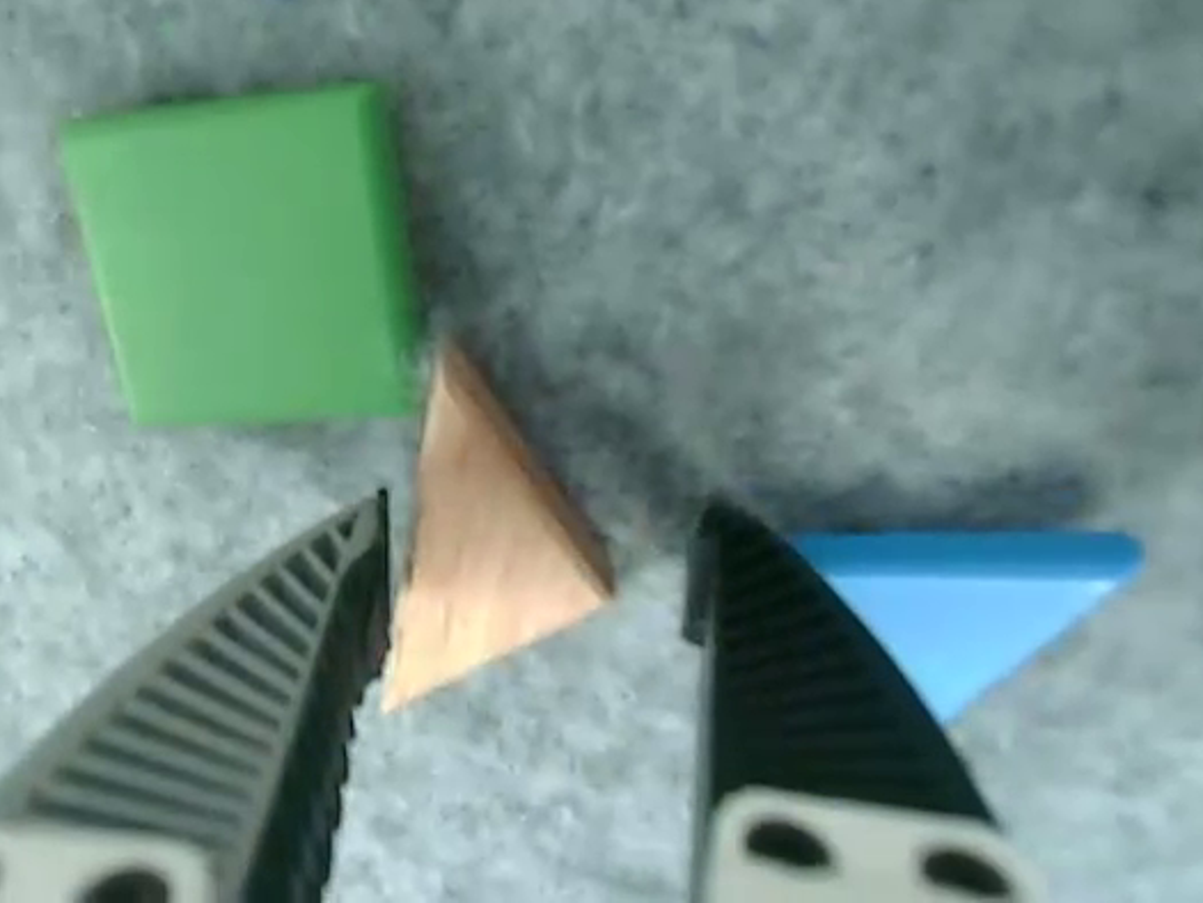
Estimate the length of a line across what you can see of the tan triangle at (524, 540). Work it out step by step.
True size ≈ 2.1 cm
Edges: (419, 524), (609, 554)
Apparent size = √((609 − 419)² + (554 − 524)²) = 192 px
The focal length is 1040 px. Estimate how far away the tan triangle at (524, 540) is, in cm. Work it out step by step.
Distance from the camera = focal length × true size ÷ apparent size = 1040 × 2.1 ÷ 192 = 11.4 cm
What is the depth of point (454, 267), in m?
0.105
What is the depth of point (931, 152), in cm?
9.3
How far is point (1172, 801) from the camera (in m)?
0.115
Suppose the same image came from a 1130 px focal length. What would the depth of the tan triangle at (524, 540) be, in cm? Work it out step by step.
Distance from the camera = focal length × true size ÷ apparent size = 1130 × 2.1 ÷ 192 = 12.4 cm
